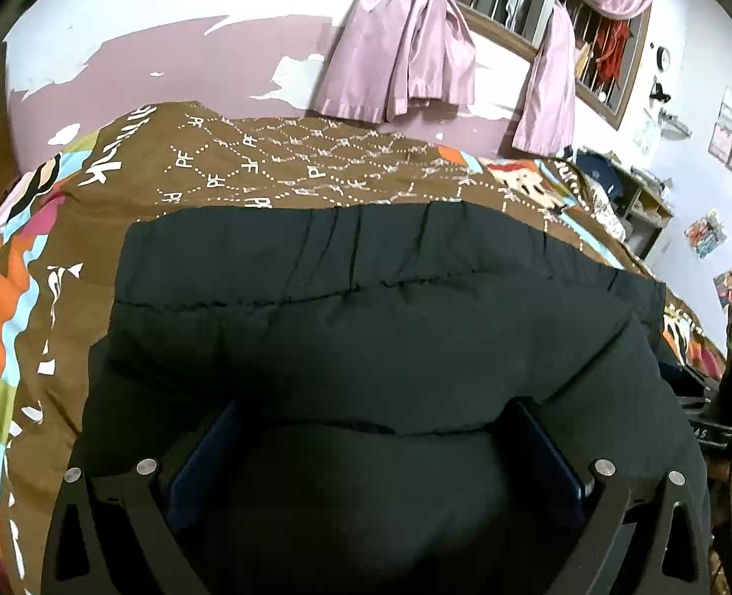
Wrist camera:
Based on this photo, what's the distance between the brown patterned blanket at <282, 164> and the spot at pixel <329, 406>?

Approx. 43.6cm

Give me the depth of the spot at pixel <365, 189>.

Approx. 41.6cm

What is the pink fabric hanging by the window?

It looks like a pair of curtains.

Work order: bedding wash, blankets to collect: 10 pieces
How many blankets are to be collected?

The work order says 10 pieces.

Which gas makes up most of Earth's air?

Nitrogen makes up most of Earth's air.

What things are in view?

There is a puffy black item, a brown patterned blanket, pink curtains, a window, a desk or shelf unit, pictures on the wall and gripper fingers.

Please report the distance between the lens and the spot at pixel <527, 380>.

Approx. 10.4cm

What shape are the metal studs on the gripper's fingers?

The metal studs are round.

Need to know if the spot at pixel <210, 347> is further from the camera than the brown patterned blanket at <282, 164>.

No

